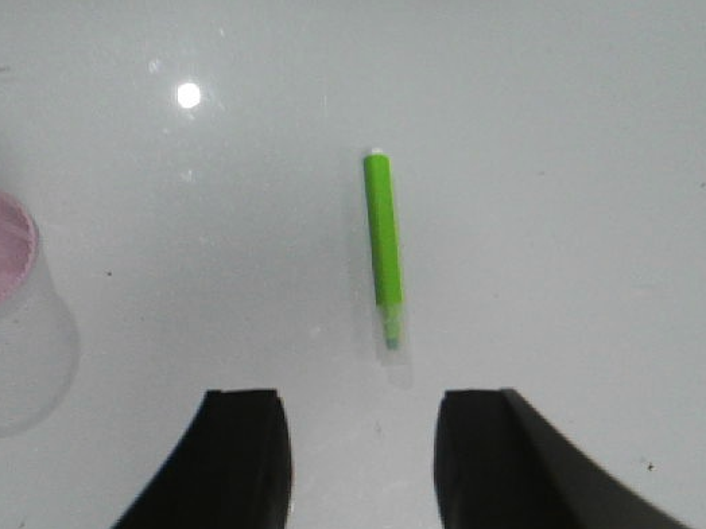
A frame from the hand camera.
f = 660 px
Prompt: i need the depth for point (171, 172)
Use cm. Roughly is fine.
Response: The camera is 41 centimeters from point (171, 172).

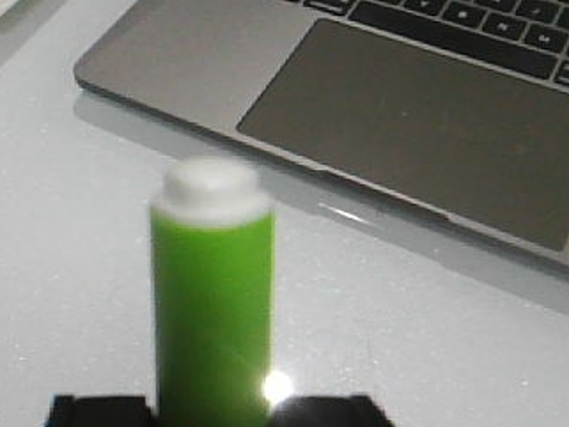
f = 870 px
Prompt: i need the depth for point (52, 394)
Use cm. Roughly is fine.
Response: The camera is 29 centimeters from point (52, 394).

